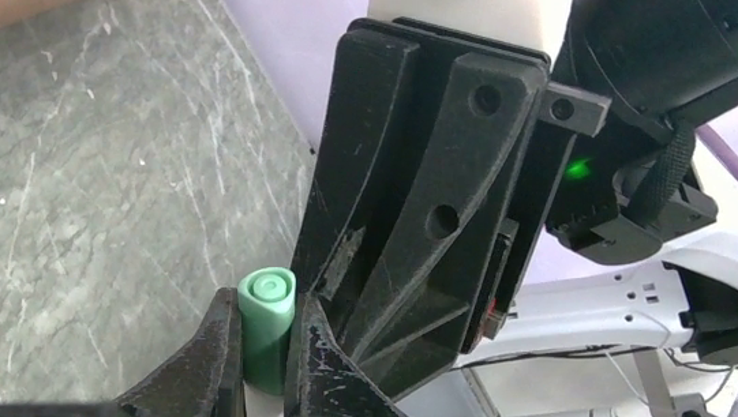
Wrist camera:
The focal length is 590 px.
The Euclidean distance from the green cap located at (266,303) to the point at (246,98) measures 559 millimeters.
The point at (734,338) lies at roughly 451 millimeters from the camera.
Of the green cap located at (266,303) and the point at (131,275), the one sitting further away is the point at (131,275).
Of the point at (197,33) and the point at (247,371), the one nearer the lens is the point at (247,371).
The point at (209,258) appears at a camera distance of 516 millimeters.
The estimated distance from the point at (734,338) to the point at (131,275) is 447 millimeters.
